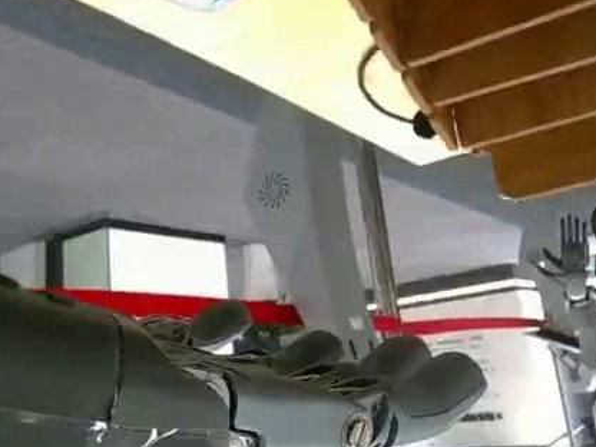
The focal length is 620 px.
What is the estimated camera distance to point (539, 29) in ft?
0.721

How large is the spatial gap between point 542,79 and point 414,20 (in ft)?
0.195

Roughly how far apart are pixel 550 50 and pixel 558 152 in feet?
0.205

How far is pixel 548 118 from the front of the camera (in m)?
0.240

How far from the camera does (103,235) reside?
11.381 ft

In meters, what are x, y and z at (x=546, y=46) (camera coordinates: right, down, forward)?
(0.090, -0.064, 0.218)

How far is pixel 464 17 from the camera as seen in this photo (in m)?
0.216

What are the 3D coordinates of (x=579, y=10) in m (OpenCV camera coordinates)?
(0.101, -0.076, 0.214)

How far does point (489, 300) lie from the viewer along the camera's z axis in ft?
25.355

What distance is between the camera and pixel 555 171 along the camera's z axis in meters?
0.266

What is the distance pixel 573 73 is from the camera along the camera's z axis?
0.237 metres

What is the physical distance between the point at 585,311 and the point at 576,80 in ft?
6.108

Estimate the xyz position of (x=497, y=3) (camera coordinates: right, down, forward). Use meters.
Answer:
(0.070, -0.077, 0.210)

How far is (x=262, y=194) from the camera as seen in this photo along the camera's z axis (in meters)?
1.584

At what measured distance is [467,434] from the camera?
7755mm
